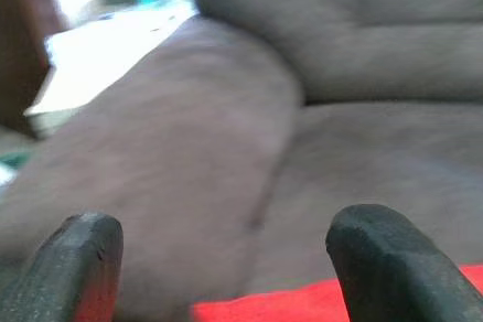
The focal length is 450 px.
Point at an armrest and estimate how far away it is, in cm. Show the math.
Position in the image: (173, 152)
Edges: (32, 157), (254, 226)
Apparent size = sqrt((254 - 32)^2 + (226 - 157)^2) = 232 px
Actual size: about 24.4 cm
Depth = focal length * actual size / apparent size = 450 * 24.4 / 232 = 47.3 cm
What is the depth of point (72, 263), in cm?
7.3
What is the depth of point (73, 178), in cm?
40.2
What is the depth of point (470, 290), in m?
0.07
